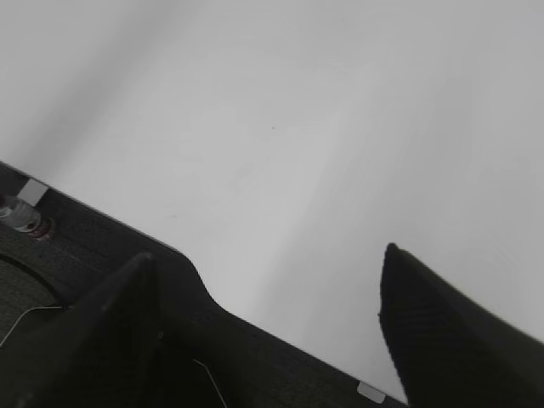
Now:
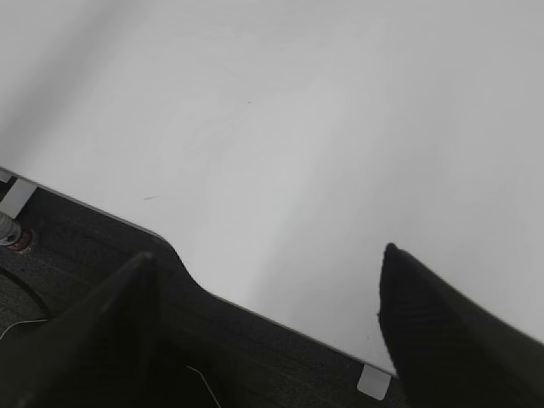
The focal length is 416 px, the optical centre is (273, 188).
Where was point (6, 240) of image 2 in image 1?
[26, 227]
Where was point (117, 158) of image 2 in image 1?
[142, 174]
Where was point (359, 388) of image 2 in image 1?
[358, 391]
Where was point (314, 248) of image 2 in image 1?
[323, 272]
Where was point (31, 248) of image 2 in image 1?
[49, 235]
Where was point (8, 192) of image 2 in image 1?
[28, 180]
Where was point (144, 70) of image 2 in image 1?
[170, 89]
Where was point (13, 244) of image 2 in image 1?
[32, 231]
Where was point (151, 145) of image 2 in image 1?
[174, 163]
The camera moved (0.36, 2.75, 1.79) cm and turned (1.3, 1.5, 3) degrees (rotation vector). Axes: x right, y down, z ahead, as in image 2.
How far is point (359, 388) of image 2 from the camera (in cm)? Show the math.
Same point in image 1: (358, 391)
Lens distortion: small
Corrected for the turn = (358, 391) rotated by (-1.3, -1.5, -3) degrees = (358, 397)
Disparity in y = 397 - 388 = 9 px, too small to triangulate
Depth ≈ 91.0 cm
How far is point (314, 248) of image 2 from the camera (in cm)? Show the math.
Same point in image 1: (323, 272)
Lens distortion: small
Corrected for the turn = (323, 272) rotated by (-1.3, -1.5, -3) degrees = (317, 279)
Disparity in y = 279 - 248 = 31 px
Pixels from centre = 279 - 188 = 91 px
Depth = (focal length * move down - pixels from centre * move ahead) / disparity = (416 * 2.75 - 91 * 1.79) / 31 = (1144 - 162.89) / 31 = 981.11 / 31 = 31.6 cm
